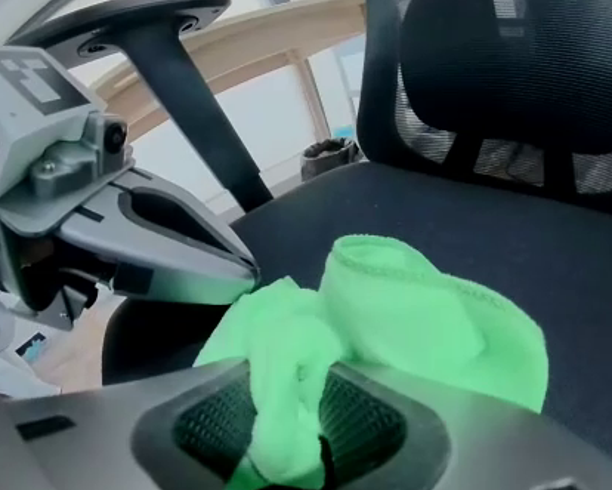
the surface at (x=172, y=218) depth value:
0.134 m
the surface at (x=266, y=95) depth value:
1.331 m
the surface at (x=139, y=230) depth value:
0.094 m
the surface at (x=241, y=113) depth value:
1.329 m
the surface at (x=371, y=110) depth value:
0.327 m
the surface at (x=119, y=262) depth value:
0.082 m
